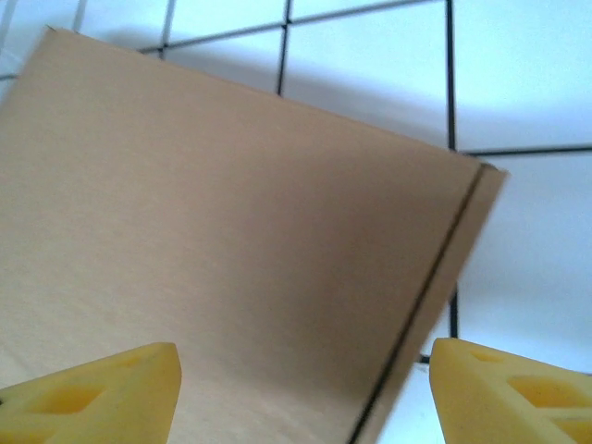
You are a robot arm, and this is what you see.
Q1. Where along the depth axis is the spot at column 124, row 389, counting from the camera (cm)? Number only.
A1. 6.8

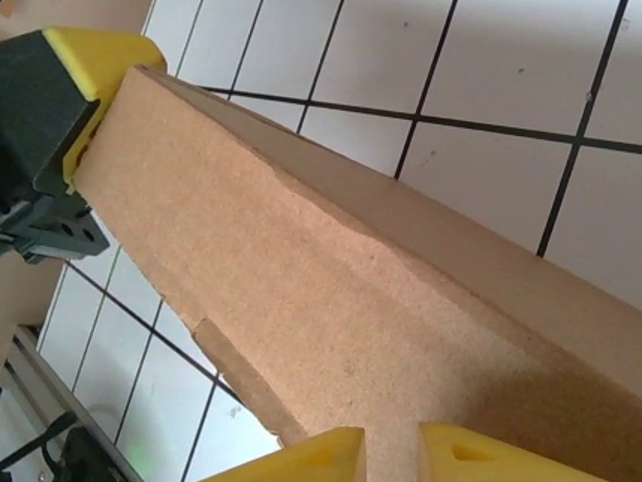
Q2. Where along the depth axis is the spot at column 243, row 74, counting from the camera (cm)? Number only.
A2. 47.3

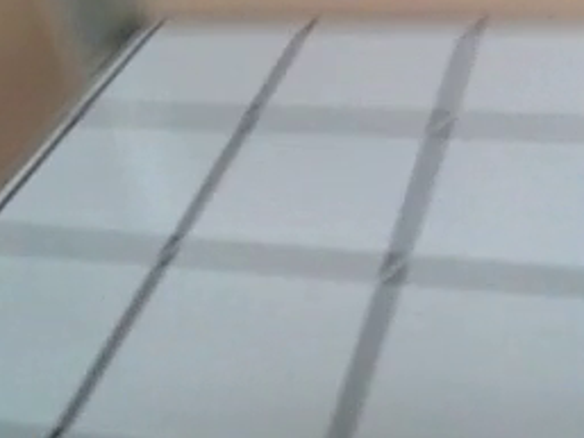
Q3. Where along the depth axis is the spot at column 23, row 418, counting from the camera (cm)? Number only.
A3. 33.7

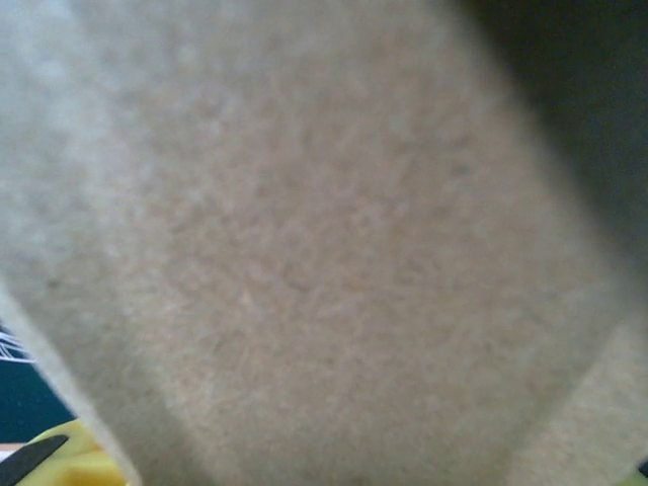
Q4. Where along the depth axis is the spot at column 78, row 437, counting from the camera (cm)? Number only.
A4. 6.3

